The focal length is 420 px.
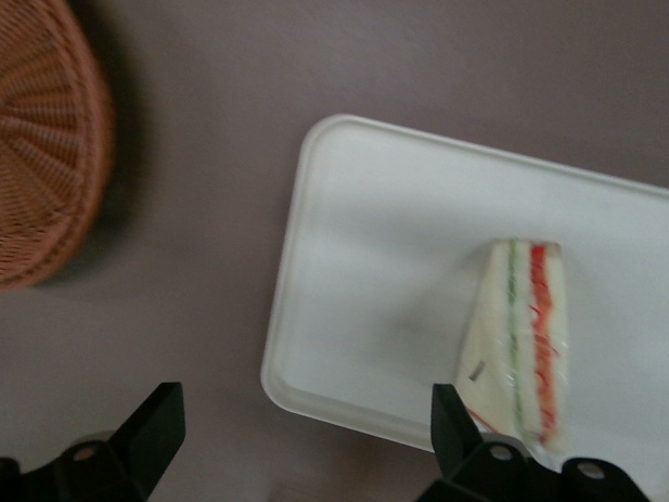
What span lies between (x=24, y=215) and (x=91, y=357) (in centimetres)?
14.9

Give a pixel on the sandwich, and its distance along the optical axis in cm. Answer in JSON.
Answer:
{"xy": [518, 336], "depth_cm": 27.9}

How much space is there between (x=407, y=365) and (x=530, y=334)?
120 mm

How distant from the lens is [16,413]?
46.0cm

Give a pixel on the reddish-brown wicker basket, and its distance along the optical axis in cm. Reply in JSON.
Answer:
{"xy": [41, 151], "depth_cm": 35.2}

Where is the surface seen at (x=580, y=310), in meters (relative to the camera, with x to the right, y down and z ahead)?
(0.194, 0.047, 0.326)

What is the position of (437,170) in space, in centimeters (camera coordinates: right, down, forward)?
(7.8, -6.0, 31.5)

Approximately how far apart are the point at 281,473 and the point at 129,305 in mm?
224

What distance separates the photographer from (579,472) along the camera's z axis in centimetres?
9.2

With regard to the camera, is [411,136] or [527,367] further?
[411,136]

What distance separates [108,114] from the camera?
0.992 feet

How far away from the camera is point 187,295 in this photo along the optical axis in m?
0.383

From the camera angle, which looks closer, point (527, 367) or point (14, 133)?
point (527, 367)

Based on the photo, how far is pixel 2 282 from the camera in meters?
0.347

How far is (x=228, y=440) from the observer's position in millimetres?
423

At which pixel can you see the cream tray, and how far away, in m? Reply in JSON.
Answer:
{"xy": [404, 271], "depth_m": 0.342}

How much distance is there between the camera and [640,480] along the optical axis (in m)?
0.358

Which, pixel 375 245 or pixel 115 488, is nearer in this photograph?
pixel 115 488

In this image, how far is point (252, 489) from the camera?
1.429 ft

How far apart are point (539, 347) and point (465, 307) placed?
77 mm
